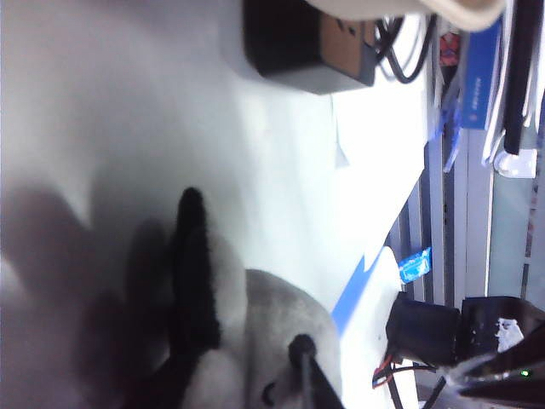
From where the picture was taken, the octopus seen at (281, 342) is about 10.9 centimetres away.
From the lens, the spot at (33, 132) is about 10.0 centimetres away.
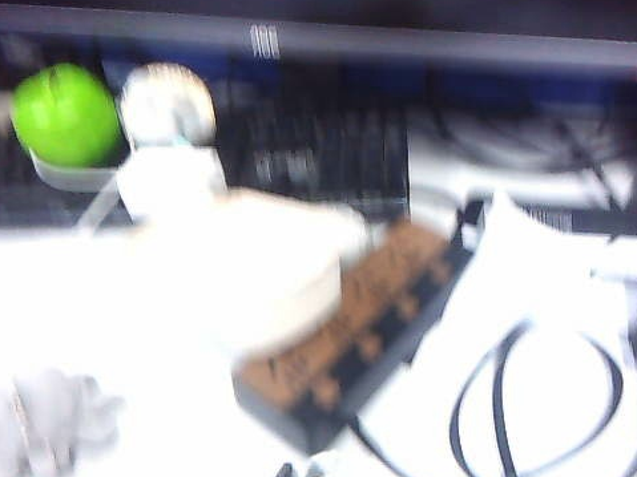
From where the picture was taken, the octopus seen at (40, 427) is about 36.8 centimetres away.
From the lens, the dark box seen at (349, 342) is about 38.5 centimetres away.
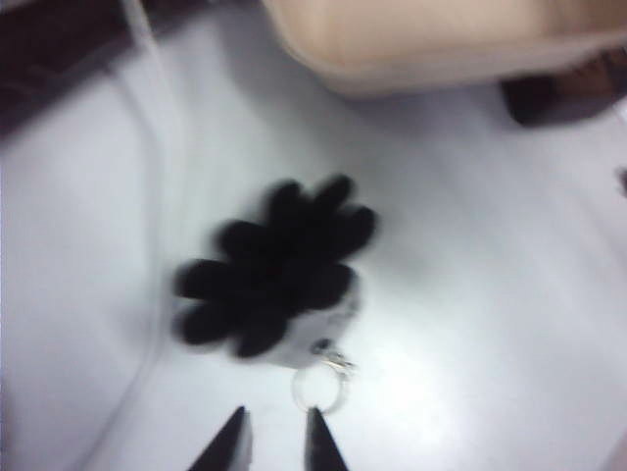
From where the picture was taken, the octopus seen at (279, 266) is about 17.4 centimetres away.
From the lens, the spot at (109, 46) is about 20.4 centimetres away.
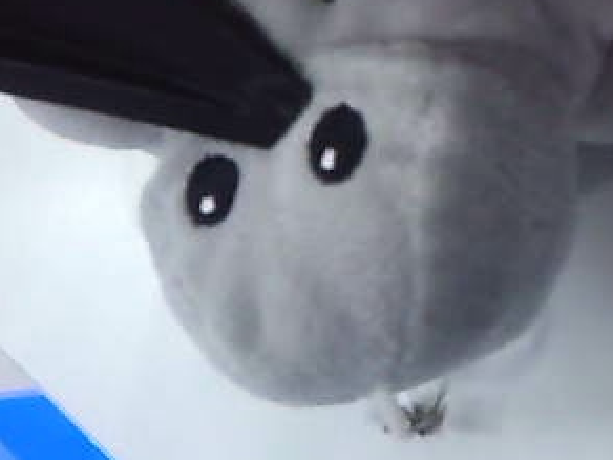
From where the picture was taken, the octopus seen at (368, 232) is about 10.9 centimetres away.
From the lens, the spot at (477, 30) is about 10.9 centimetres away.
